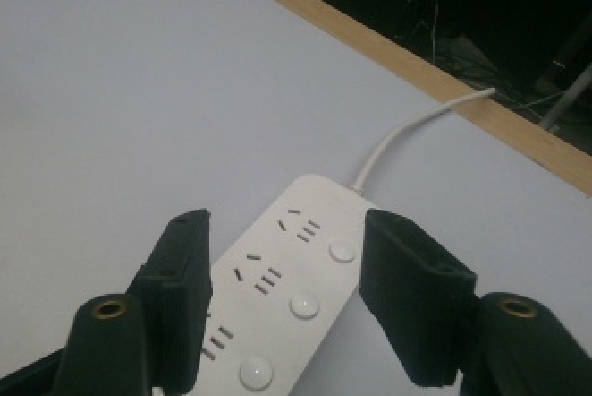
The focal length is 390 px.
The round button near x=256, y=373 measures 1.4 cm across.
From the lens, the power strip is about 20.6 cm away.
Measured from the camera, the round button near x=256, y=373 is 17.1 cm away.
